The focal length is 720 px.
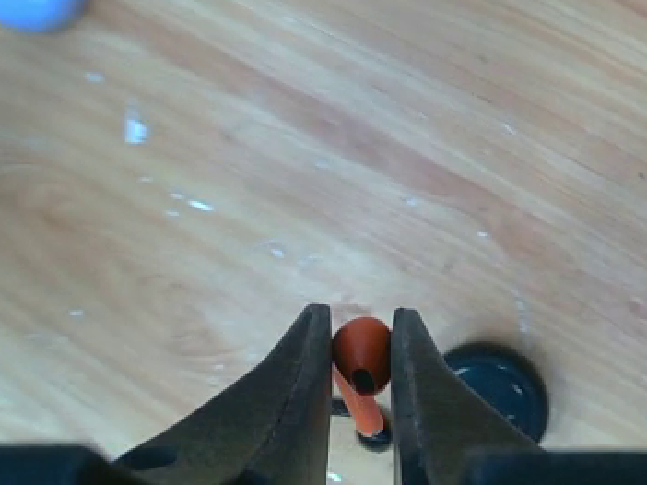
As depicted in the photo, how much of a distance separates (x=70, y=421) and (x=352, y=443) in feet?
0.435

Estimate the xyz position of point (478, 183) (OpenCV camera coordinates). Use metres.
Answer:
(0.059, -0.022, 0.266)

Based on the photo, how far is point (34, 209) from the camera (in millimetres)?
327

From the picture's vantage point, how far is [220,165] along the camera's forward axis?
297 millimetres

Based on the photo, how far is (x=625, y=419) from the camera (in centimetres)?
26.2

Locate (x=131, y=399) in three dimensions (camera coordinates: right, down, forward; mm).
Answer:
(-84, 69, 326)

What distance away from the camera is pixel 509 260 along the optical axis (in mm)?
267

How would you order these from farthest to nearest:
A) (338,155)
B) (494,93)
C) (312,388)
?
(338,155) → (494,93) → (312,388)

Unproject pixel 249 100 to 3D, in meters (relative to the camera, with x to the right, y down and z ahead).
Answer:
(-0.029, -0.057, 0.289)

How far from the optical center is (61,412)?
338mm

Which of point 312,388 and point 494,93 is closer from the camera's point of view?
point 312,388

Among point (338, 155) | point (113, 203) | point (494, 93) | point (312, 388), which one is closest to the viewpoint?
point (312, 388)

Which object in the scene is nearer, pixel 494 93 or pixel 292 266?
pixel 494 93

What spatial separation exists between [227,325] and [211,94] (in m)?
0.095

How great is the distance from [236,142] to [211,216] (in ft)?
0.107

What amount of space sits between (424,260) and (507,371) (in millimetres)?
53

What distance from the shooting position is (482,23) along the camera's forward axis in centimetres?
25.8

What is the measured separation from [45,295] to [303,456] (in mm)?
268

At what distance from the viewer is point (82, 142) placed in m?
0.315

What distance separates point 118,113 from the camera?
308 mm

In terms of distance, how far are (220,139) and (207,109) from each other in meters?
0.013

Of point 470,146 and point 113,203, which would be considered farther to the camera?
point 113,203

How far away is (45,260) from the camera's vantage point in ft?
1.080
